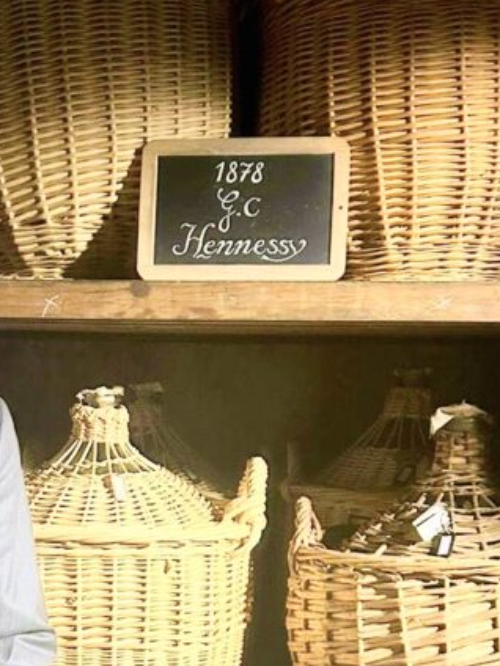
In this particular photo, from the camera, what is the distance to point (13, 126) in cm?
142

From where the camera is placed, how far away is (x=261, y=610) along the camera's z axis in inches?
66.0

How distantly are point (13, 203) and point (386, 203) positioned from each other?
1.32ft

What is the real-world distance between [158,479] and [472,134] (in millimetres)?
498

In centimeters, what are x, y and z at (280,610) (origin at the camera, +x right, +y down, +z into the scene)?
(4, 36, 166)

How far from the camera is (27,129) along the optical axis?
142cm

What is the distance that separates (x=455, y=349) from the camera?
179 centimetres

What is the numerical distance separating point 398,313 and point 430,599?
1.00ft

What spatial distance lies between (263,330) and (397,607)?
1.41ft

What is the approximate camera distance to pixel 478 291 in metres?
1.39

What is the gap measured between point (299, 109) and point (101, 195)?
238mm

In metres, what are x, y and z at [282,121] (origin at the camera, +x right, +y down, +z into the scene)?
(0.03, -0.23, 1.49)

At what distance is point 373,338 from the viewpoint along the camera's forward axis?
1774 mm

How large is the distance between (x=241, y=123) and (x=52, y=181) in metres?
0.43

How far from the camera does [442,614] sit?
4.48ft

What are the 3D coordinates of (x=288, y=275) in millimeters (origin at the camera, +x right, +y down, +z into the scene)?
(40, -59, 1394)

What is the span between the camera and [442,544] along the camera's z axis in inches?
54.3

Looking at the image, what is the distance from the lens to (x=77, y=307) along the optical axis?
4.56ft
